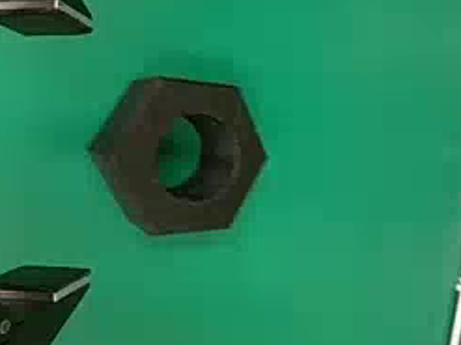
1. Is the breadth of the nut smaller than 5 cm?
Nope.
